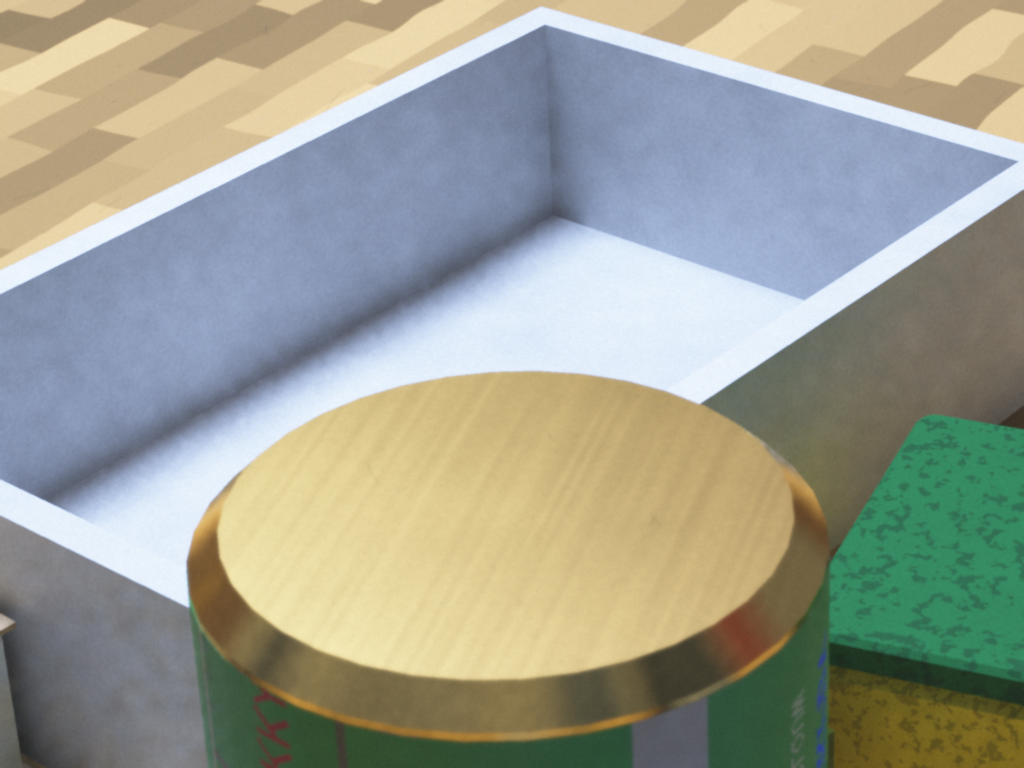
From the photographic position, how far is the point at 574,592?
0.315m

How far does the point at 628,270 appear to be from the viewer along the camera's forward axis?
61.2 cm

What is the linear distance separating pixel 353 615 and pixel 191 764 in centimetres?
13.9

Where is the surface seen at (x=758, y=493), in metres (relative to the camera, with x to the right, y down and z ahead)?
(0.028, 0.013, 0.331)

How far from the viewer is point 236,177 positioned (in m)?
0.555

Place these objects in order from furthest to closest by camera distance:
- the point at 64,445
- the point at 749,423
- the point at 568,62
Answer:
1. the point at 568,62
2. the point at 64,445
3. the point at 749,423

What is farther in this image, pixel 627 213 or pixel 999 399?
pixel 627 213

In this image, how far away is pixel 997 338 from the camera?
54.5cm

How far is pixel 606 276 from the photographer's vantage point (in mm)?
610

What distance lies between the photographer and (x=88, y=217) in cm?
65.3

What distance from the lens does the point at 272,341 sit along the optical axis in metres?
0.577

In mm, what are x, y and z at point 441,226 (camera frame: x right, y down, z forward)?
(-15, -33, 608)

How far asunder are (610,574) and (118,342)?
0.243m

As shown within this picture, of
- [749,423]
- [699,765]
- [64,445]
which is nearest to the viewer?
[699,765]

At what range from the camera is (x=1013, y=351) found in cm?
55.2

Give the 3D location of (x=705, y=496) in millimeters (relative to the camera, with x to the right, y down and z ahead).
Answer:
(22, 13, 331)

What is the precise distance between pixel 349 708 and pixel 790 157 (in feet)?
0.986

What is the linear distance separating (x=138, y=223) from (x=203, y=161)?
0.457ft

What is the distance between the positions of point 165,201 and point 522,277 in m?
0.095

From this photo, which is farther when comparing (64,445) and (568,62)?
(568,62)

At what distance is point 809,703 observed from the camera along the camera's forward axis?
324 millimetres

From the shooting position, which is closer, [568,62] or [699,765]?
[699,765]

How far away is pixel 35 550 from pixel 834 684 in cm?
12.6
